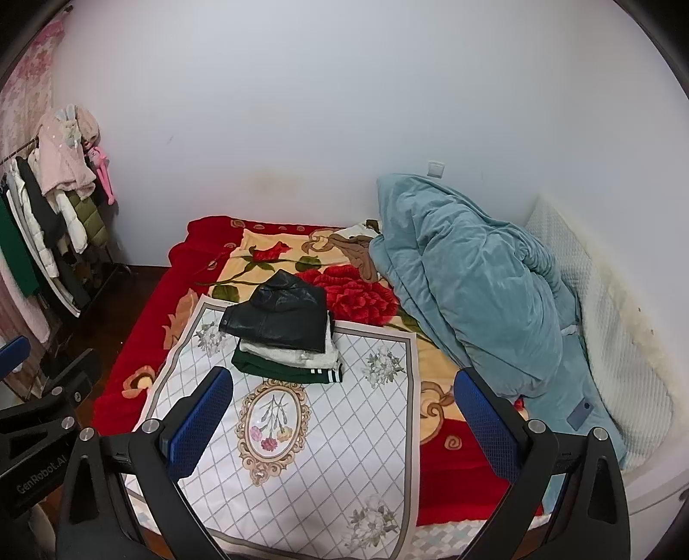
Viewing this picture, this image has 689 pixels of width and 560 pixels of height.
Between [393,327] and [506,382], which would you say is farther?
[393,327]

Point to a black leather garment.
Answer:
[278, 317]

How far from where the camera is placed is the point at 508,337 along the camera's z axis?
28.61 inches

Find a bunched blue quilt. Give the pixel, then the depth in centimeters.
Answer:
[470, 293], 79.2 centimeters

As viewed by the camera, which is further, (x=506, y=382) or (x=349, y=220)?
(x=349, y=220)

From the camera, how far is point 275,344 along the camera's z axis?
0.807 meters

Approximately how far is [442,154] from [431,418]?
120.0cm

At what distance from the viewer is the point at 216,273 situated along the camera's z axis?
116.8 cm

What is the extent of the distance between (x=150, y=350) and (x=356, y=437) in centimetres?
81.4

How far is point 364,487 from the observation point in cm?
62.6

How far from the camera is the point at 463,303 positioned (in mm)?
807

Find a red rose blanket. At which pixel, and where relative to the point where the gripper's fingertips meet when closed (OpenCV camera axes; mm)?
(358, 293), offset (86, -20, 1052)

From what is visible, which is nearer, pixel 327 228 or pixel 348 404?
pixel 348 404

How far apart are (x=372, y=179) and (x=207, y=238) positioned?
0.938 meters

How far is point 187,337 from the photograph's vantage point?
0.893 m

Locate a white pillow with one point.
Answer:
(603, 328)

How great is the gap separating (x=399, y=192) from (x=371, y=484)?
115.4cm

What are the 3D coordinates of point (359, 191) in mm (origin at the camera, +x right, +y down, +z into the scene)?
(113, -518, 1338)

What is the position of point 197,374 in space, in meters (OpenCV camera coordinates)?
(-0.487, 0.291, 0.797)

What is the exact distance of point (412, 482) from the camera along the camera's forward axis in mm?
642

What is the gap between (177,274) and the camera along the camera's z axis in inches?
43.89
